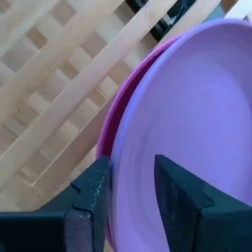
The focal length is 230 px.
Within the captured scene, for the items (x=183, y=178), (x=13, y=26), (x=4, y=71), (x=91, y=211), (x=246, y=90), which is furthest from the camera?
(x=4, y=71)

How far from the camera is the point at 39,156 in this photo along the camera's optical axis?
0.144 m

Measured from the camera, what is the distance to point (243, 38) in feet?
0.515

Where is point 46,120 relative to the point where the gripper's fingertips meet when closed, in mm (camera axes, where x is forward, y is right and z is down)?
(34, -55, -22)

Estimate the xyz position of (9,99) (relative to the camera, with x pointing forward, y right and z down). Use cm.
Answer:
(13.3, -7.1, -1.6)

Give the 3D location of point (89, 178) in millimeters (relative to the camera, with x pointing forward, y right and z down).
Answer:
(77, -13, 18)

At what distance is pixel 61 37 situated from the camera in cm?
14.2

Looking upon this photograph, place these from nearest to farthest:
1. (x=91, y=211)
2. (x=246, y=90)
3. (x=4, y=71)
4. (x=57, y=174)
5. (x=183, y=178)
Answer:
(x=91, y=211), (x=183, y=178), (x=57, y=174), (x=246, y=90), (x=4, y=71)

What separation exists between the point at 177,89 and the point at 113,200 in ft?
0.273

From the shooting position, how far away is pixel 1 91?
0.131m

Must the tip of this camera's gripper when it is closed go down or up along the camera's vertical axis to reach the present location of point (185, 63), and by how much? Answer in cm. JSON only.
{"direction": "up", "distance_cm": 5.8}

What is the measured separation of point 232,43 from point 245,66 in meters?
0.028

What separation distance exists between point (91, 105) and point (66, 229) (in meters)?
0.298

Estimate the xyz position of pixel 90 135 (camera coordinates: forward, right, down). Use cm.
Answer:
(15.7, -2.5, 0.7)

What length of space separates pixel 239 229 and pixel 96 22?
14.4 centimetres

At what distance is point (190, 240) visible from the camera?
2.66 inches

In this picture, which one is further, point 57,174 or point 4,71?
point 4,71

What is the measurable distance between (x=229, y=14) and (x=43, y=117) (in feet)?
0.578

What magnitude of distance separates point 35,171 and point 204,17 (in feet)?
0.575

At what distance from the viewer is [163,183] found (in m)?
0.089

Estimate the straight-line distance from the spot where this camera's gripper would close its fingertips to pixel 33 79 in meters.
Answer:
0.083

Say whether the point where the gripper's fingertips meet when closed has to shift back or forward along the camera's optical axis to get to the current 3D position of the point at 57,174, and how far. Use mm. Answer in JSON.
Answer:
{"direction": "forward", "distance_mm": 41}

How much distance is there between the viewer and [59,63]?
143mm

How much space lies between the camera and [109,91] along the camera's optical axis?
13.30 inches

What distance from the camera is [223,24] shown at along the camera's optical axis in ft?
0.453

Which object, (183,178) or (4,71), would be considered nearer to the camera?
(183,178)

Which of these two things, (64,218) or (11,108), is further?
(11,108)
